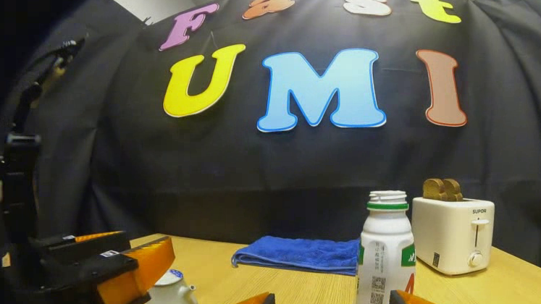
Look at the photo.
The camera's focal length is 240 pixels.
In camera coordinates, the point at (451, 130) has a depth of 20 inches.
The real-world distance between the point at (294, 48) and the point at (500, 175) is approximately 31 inches.
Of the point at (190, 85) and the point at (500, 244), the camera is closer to the point at (500, 244).
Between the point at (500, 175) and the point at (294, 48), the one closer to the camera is the point at (500, 175).
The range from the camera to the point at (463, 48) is 21 inches.
